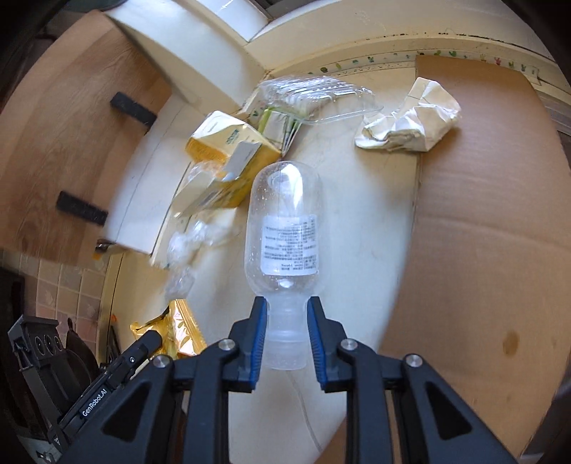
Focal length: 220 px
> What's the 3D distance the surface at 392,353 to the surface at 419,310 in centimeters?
3.1 centimetres
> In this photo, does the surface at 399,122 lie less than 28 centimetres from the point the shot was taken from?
yes
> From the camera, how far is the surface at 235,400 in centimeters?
Roughly 17.4 centimetres from the viewpoint.
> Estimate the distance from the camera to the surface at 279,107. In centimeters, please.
The camera is 19.7 centimetres from the surface at 279,107.
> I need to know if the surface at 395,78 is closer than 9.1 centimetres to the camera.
no
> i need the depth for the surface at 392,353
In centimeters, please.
11.3 centimetres.
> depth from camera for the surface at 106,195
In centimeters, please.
I'd say 20.5 centimetres.
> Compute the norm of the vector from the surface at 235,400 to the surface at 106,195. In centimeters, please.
Straight line: 28.6 centimetres.
